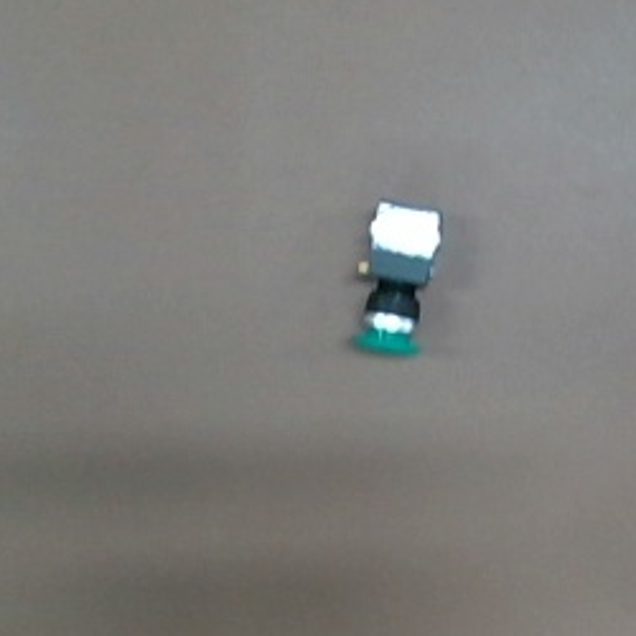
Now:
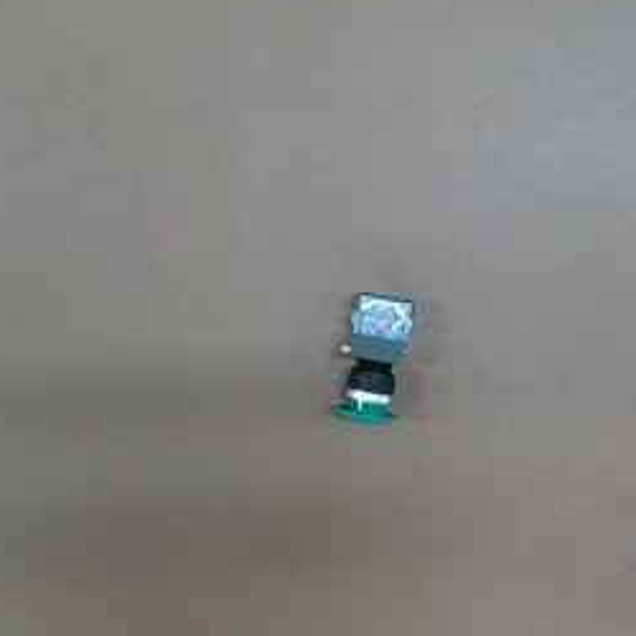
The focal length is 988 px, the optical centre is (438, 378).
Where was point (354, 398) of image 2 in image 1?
[374, 324]
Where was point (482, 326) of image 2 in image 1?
[520, 244]
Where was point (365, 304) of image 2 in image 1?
[385, 212]
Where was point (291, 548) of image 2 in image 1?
[301, 502]
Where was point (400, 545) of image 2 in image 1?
[426, 500]
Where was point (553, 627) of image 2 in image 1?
[603, 597]
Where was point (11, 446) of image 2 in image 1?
out of view
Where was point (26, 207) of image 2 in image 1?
[5, 110]
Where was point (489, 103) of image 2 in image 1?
out of view
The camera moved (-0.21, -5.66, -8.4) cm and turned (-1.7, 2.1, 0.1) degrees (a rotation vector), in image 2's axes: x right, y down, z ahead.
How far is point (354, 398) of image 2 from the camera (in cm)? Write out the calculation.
Match in image 1: (374, 324)
Lens distortion: small
Without the rotation = (374, 324) rotated by (1.7, -2.1, -0.1) degrees = (337, 294)
Parallax in y = 294 − 398 = -104 px
Pixels from centre = 294 − 378 = -84 px
Depth = (focal length × move down − pixels from centre × move ahead) / parallax = (988 × (-5.66) − (-84) × (-8.4)) / (-104) = (-5592.08 − 705.6) / (-104) = -6297.68 / (-104) = 60.6 cm
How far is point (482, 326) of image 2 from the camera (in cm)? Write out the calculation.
Match in image 1: (520, 244)
Lens distortion: small
Without the rotation = (520, 244) rotated by (1.7, -2.1, -0.1) degrees = (484, 214)
Parallax in y = 214 − 326 = -112 px
Pixels from centre = 214 − 378 = -164 px
Depth = (focal length × move down − pixels from centre × move ahead) / parallax = (988 × (-5.66) − (-164) × (-8.4)) / (-112) = (-5592.08 − 1377.6) / (-112) = -6969.68 / (-112) = 62.2 cm
